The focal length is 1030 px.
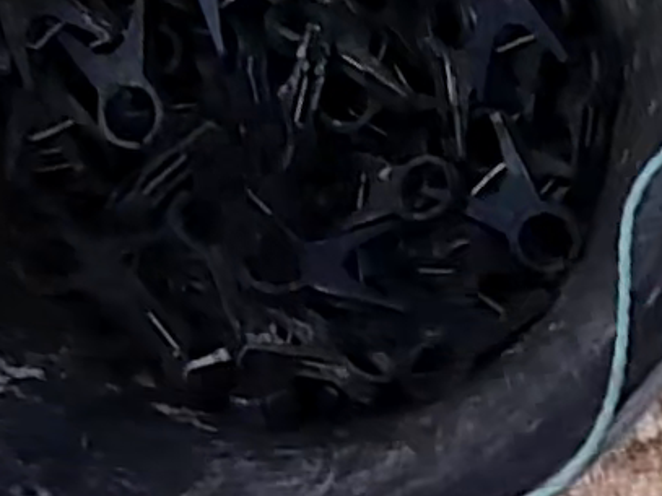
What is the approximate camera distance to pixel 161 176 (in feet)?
1.417

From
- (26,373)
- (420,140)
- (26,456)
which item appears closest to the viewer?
(26,456)

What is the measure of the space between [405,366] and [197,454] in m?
0.094

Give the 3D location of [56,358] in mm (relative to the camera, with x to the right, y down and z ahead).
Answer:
(-106, 43, 406)

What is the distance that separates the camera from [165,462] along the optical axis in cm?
34.7

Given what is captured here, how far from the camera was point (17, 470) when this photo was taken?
0.979 ft

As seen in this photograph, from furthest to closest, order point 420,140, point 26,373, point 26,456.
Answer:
point 420,140 > point 26,373 > point 26,456

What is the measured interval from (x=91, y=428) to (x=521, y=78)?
21.7 centimetres

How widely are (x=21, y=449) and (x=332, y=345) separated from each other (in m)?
0.143

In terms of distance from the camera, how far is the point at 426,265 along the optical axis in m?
0.416

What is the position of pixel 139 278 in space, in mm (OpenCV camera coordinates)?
(-81, 13, 445)

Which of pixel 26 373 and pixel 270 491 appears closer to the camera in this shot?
pixel 270 491

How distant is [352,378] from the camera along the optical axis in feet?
1.353

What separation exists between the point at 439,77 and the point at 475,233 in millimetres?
65

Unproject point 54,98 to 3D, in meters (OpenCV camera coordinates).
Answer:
(-0.113, -0.062, 0.431)

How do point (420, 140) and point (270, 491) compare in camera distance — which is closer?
point (270, 491)

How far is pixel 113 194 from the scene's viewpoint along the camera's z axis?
442mm

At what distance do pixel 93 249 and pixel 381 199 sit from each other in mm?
123

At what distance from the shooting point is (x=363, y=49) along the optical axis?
16.30 inches

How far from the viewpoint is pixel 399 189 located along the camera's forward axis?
1.375 ft

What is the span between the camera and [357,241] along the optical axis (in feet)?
1.346

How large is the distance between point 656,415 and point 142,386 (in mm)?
280

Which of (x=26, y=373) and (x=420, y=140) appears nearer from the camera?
(x=26, y=373)
